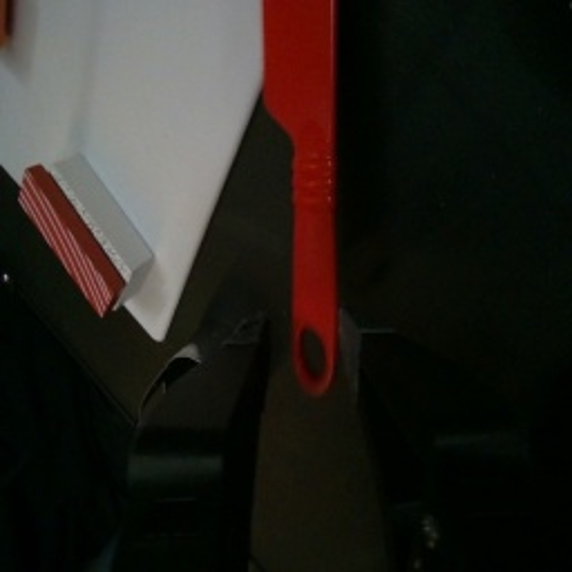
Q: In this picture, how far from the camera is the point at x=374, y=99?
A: 0.136 m.
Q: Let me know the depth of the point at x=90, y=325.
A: 0.272 m.
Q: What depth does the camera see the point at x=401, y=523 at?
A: 0.099 m.
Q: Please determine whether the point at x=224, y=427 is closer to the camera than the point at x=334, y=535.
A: Yes.
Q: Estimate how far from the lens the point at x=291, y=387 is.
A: 0.206 m.
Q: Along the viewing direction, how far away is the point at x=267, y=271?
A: 0.186 m.
